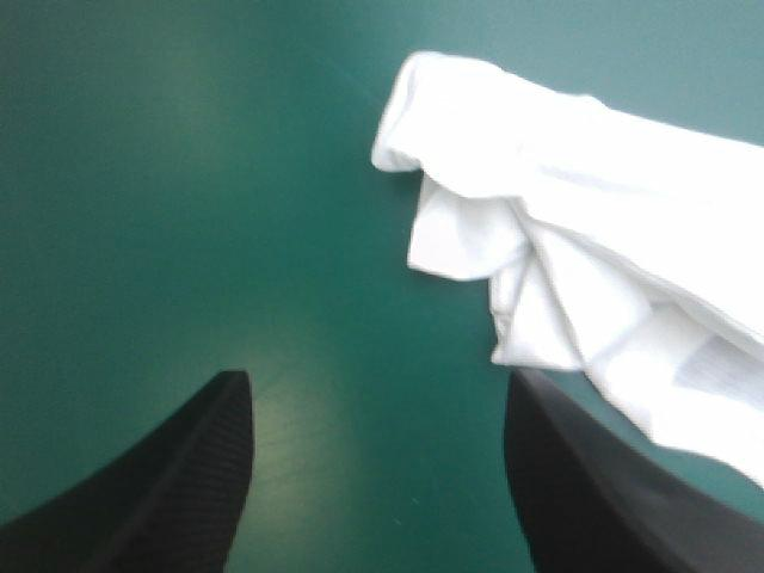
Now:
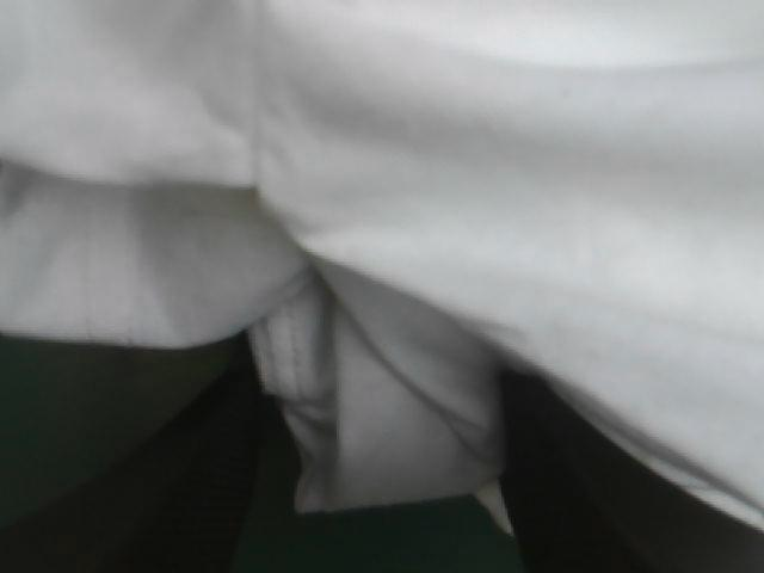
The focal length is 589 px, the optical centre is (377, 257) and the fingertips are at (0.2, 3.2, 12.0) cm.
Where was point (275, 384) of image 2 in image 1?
[496, 304]
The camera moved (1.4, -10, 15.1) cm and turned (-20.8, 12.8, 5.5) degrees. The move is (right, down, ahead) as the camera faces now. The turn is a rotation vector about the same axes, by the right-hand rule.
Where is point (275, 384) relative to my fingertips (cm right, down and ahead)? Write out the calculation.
Same point in image 1: (496, 304)
Lens distortion: small
Without the rotation = (496, 304) rotated by (20.8, -12.8, -5.5) degrees = (357, 80)
Disparity in y = 80 - 384 = -304 px
Pixels from centre = 80 - 257 = -177 px
Depth = (focal length * move down - pixels from centre * move ahead) / disparity = (589 * (-10) - (-177) * 15.1) / (-304) = (-5890 - (-2672.7)) / (-304) = -3217.3 / (-304) = 10.6 cm
Right of the camera = (x - centre x) * depth / focal length = (275 - 377) * 10.6 / 589 = -1.8 cm
Down from the camera = (y - centre y) * depth / focal length = (384 - 257) * 10.6 / 589 = 2.3 cm
From the fingertips = (right, down, depth) - fingertips = (-1.8, 2.3, 10.6) - (0.2, 3.2, 12.0) = (-2.0, -0.9, -1.4) cm
Between the fingers? maybe
